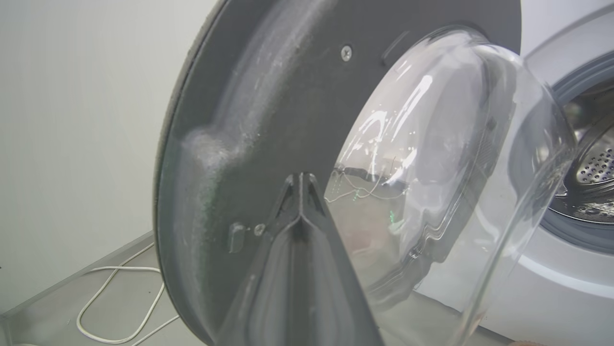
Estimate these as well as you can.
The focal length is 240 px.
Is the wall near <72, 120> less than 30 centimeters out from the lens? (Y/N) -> N.
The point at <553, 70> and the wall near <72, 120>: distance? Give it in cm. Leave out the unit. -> 99.8
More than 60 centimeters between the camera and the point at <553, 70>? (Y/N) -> N.
